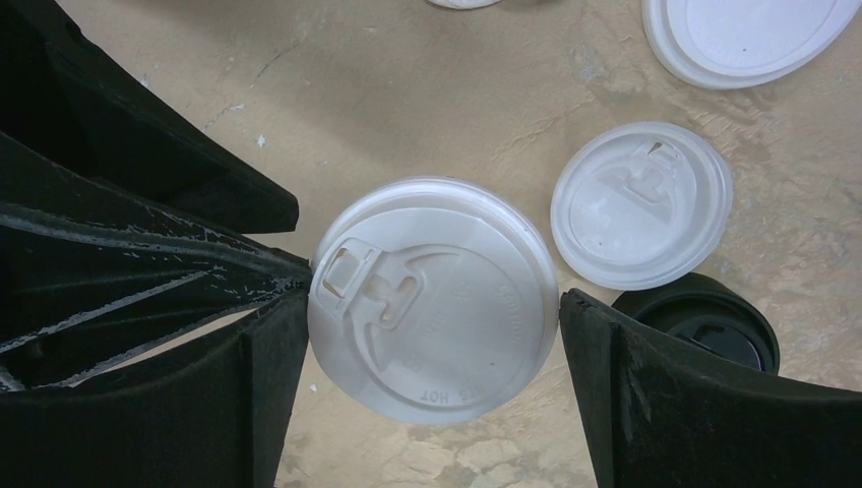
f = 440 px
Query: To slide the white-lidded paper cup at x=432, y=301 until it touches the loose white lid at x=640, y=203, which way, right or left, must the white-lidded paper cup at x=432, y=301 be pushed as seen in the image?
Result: right
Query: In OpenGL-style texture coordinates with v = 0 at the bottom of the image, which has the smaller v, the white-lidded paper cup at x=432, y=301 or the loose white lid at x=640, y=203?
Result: the white-lidded paper cup
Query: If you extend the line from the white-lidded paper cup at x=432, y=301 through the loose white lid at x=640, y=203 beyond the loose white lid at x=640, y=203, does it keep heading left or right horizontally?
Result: right
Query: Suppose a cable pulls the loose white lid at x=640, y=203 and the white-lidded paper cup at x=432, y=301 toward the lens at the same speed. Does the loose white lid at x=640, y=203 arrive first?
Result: no
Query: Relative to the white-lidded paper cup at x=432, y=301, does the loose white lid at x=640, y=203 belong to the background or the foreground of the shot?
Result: the background
